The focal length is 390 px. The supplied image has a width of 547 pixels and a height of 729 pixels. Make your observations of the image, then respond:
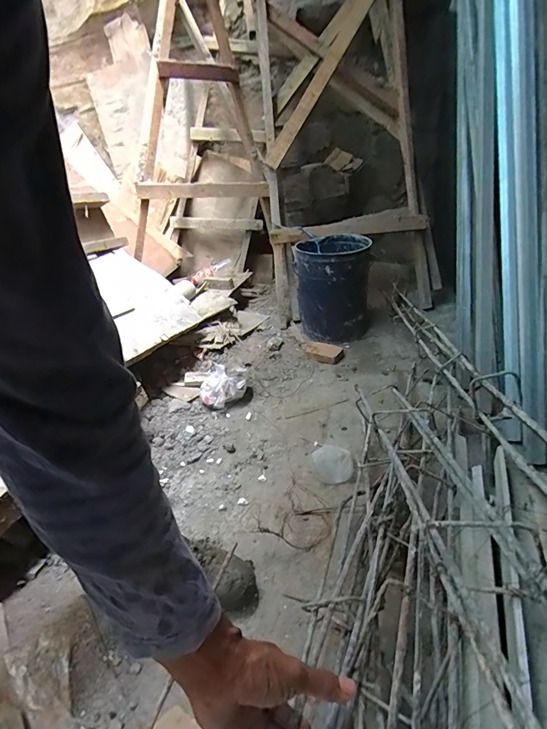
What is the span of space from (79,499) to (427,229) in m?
1.879

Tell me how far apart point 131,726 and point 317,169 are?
8.809 ft

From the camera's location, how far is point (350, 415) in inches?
44.98

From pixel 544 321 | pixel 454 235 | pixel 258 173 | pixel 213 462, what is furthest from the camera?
pixel 258 173

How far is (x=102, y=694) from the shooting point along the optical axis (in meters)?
0.583

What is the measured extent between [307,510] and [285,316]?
122.0 centimetres

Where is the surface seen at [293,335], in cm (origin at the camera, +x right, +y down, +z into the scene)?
(8.9, -12.8, 172.7)

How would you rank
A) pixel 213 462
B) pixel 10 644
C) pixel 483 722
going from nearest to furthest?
pixel 483 722
pixel 10 644
pixel 213 462

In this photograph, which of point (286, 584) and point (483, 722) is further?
point (286, 584)

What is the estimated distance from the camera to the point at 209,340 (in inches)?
61.25

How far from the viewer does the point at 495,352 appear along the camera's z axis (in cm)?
120.0

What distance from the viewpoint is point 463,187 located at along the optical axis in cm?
140.4

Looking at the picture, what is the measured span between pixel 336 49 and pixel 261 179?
67.5 cm

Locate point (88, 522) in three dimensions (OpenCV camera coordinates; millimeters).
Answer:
(-129, 110, 269)

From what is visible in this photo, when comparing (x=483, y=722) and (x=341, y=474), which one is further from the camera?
(x=341, y=474)

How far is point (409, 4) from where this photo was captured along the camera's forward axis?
6.670ft

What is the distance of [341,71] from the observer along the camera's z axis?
84.72 inches

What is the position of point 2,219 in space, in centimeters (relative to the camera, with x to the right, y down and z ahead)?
(-13.7, -7.3, 19.6)

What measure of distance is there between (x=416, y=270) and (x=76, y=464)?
2126 millimetres

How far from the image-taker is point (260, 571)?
29.07 inches

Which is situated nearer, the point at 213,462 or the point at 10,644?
the point at 10,644

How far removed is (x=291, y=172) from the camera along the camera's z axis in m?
2.617

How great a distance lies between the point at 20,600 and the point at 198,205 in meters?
2.271
